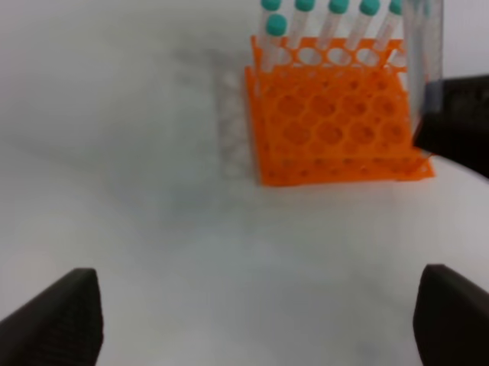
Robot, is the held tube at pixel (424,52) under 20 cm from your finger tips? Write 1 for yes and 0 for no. 1
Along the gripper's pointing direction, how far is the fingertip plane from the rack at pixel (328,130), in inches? 14.9 in
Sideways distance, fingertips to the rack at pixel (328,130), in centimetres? right by 8.5 cm
